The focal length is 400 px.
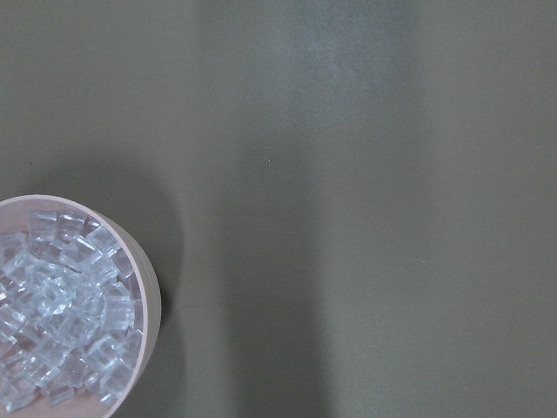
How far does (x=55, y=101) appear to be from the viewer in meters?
0.437

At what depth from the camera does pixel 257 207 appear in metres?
0.397

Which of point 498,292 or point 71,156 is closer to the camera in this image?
point 498,292

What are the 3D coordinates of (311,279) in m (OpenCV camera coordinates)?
(0.030, 0.069, 0.385)

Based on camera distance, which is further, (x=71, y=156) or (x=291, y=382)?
(x=71, y=156)

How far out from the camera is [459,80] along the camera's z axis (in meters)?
0.376

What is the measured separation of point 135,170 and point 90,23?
171mm

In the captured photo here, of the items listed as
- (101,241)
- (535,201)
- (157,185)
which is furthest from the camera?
(157,185)

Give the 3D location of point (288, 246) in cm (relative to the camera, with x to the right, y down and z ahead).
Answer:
(0.9, 3.7, 39.0)

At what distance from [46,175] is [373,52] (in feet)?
1.194

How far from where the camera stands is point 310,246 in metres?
0.387

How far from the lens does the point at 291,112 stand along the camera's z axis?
397 millimetres

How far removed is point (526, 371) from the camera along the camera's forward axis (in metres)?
0.352

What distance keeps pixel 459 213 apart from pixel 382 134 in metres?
0.102

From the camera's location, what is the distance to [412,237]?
37.3 centimetres

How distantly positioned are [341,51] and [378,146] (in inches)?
3.97

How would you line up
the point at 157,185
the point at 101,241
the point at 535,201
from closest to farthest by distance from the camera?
the point at 101,241
the point at 535,201
the point at 157,185

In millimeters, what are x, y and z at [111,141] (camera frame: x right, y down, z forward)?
(-177, -70, 424)

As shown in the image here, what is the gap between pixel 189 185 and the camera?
1.340 feet

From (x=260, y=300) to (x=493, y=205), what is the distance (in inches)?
9.17

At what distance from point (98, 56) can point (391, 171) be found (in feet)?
1.086

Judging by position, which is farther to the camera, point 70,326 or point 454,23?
point 454,23

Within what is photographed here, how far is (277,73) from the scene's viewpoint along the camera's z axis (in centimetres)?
40.2
